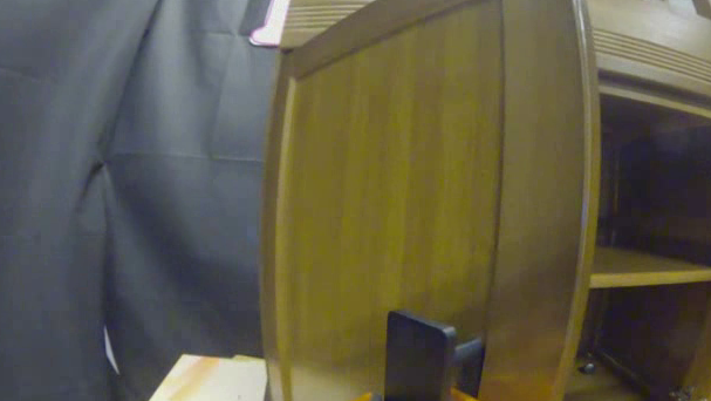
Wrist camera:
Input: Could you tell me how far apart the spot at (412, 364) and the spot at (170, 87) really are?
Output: Straight-line distance, the spot at (412, 364) to the spot at (170, 87): 836 millimetres.
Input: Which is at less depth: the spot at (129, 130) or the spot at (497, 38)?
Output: Of the two, the spot at (129, 130) and the spot at (497, 38), the one nearest the camera is the spot at (497, 38).
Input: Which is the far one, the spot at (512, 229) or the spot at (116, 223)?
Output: In this photo, of the spot at (512, 229) and the spot at (116, 223), the more distant one is the spot at (116, 223).
